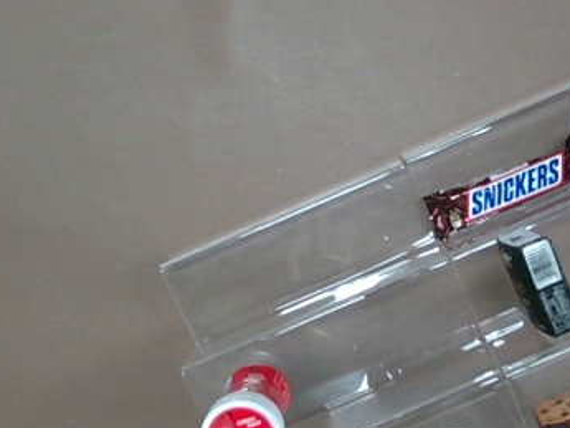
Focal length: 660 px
Range to the point at column 394, row 347?
a) 89.0 cm
b) 58.5 cm
b)
Range to the point at column 565, row 354?
a) 11.4 cm
b) 17.8 cm
c) 43.5 cm
d) 27.8 cm
c)
For this image, determine the depth of the point at column 354, row 237.
a) 58.2 cm
b) 35.3 cm
a)
What distance separates the point at column 227, row 331 from the camera?
a) 17.2 cm
b) 32.0 cm
c) 110.9 cm
d) 59.6 cm
d)
depth of the point at column 184, row 22
a) 120.3 cm
b) 59.0 cm
b)
Could you estimate how far the point at column 384, row 313 is from the camera?
a) 58.6 cm
b) 118.2 cm
a)
How much distance lies between the point at column 227, row 331 and the point at column 184, row 22, point to point?
a) 14.1 cm
b) 3.9 cm
c) 7.5 cm
d) 26.9 cm
d)
